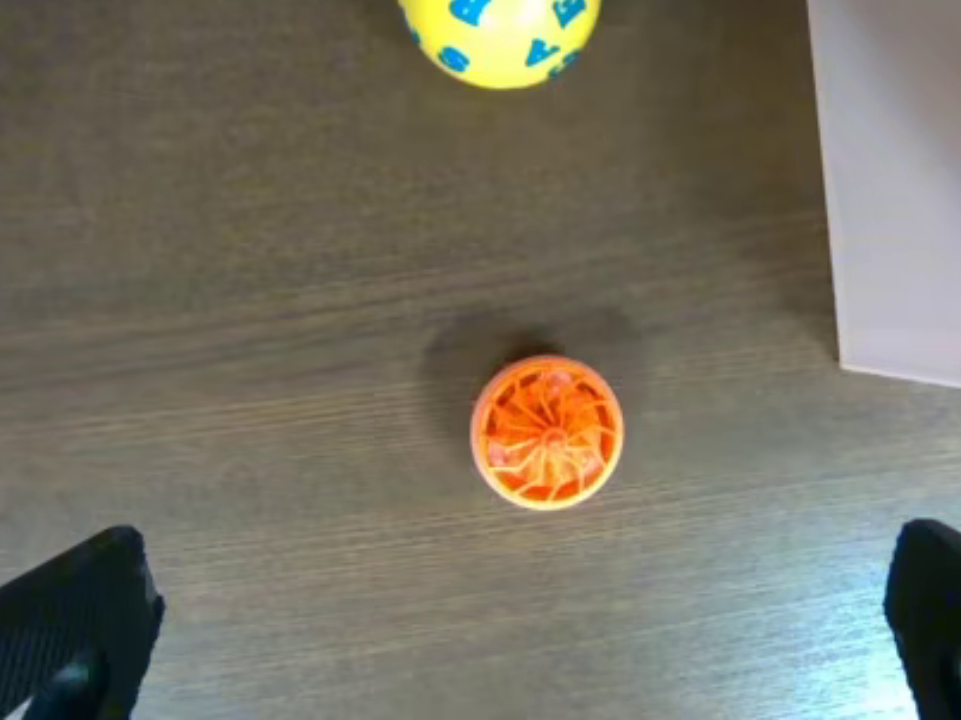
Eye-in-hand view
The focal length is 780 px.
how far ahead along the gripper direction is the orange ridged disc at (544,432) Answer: 14.0 centimeters.
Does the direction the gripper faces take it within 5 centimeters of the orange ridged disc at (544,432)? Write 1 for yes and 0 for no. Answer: 0
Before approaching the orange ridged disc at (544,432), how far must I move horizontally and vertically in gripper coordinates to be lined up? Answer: Right: 0.5 centimeters, down: 8.3 centimeters.
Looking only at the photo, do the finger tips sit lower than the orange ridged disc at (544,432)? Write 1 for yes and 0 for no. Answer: 1.
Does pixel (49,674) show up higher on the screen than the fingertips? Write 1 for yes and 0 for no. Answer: 0.
